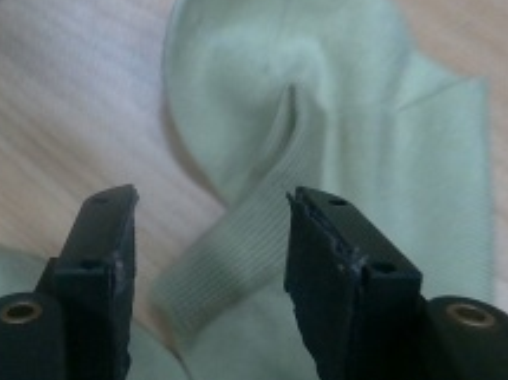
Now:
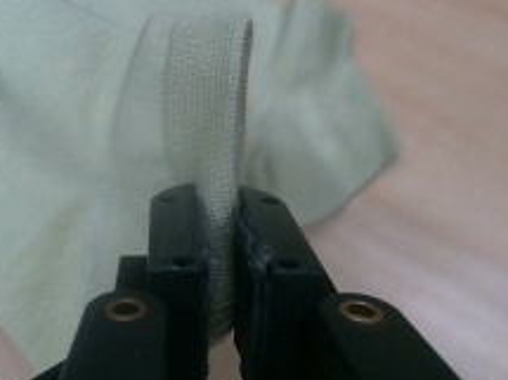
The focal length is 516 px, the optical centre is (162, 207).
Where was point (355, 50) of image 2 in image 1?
out of view
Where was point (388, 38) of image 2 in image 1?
out of view
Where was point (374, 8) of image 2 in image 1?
out of view
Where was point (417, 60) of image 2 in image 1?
out of view
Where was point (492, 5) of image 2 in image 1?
out of view
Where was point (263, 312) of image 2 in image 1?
on the gripper
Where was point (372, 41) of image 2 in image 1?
out of view
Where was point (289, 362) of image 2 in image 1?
on the gripper
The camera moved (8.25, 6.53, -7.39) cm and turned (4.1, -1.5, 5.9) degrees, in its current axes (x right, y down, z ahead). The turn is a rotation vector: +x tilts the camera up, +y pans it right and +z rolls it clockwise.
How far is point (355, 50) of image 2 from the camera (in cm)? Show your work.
In image 1: out of view, so can't triangulate
Depth by eye ~ 20.9 cm
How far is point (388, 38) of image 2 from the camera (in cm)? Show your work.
In image 1: out of view, so can't triangulate
Depth by eye ~ 21.1 cm
